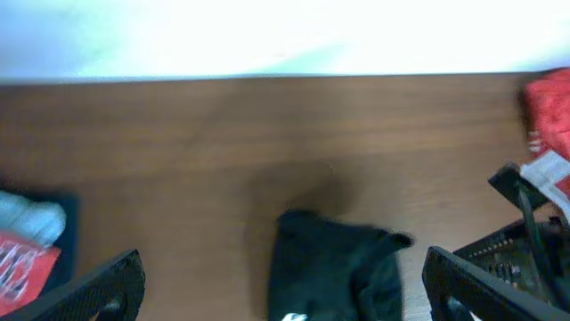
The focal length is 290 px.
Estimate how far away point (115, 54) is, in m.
0.377
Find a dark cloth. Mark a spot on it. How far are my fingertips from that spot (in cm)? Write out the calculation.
Where the fingertips would meet: pixel (282, 263), depth ≈ 9.5 cm
Dark cloth: pixel (335, 282), depth ≈ 36.0 cm
Forward = object depth − fingertip depth = 36.0 − 9.5 = 26.5 cm
Right of the fingertips ≈ 6.3 cm
Down from the fingertips ≈ 11.7 cm
Total distance = √(forward² + right² + down²) = √(26.5² + 6.3² + 11.7²) = 29.6 cm
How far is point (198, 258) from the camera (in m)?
0.373
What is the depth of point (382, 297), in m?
0.378
